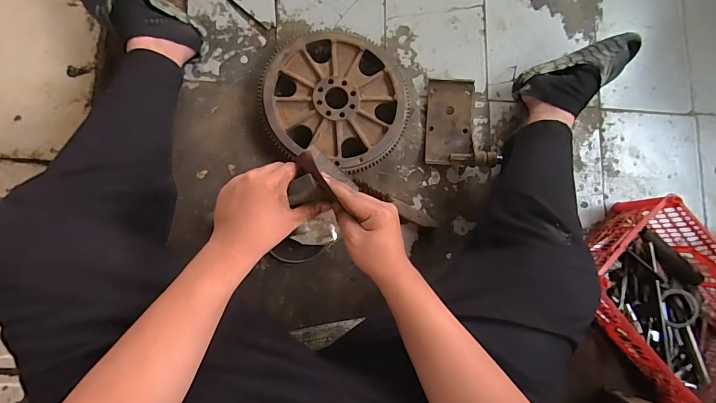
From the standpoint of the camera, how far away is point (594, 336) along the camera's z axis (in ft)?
2.77

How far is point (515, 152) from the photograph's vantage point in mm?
801

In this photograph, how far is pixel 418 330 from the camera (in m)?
0.46

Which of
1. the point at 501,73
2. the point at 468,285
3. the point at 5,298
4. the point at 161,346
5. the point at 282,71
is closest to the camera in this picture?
the point at 161,346

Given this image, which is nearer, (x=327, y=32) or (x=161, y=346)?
(x=161, y=346)

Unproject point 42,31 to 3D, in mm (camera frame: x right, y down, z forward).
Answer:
(-628, -338, 756)

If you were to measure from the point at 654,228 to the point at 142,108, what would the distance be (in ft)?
3.46

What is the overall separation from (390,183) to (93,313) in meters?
0.57

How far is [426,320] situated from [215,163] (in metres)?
0.55

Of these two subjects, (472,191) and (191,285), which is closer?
(191,285)

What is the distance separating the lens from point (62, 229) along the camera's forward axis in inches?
18.04

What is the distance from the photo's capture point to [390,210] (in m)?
0.47

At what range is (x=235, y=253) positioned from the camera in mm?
433

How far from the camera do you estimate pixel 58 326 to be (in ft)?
1.45

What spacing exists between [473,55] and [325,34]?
349mm

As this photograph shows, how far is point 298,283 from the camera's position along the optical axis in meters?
0.79

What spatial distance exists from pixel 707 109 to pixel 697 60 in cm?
12.4

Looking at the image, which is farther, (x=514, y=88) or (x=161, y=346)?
(x=514, y=88)

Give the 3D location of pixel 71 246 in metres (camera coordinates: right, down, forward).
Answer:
(-0.349, 0.055, 0.461)

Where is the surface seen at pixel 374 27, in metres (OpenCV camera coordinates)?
(0.036, -0.394, 0.858)

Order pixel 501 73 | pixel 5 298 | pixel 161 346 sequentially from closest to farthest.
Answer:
pixel 161 346 → pixel 5 298 → pixel 501 73

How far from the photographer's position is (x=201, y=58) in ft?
2.59

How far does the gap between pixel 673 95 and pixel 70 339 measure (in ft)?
4.21
